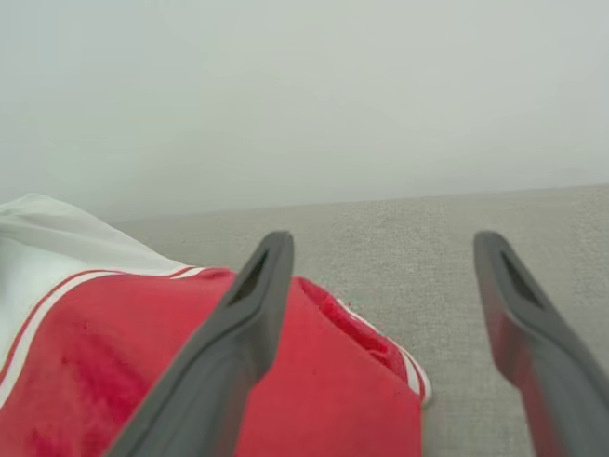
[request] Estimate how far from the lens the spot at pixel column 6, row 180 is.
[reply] 74.0 centimeters
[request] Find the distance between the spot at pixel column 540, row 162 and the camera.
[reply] 52.8 centimeters
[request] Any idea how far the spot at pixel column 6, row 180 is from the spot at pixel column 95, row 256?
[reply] 59.1 centimeters
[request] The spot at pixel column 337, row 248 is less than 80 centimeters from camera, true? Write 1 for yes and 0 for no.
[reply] 1
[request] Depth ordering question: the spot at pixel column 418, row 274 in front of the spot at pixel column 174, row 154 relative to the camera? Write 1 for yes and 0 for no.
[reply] 1
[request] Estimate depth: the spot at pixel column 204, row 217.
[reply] 47.7 centimeters
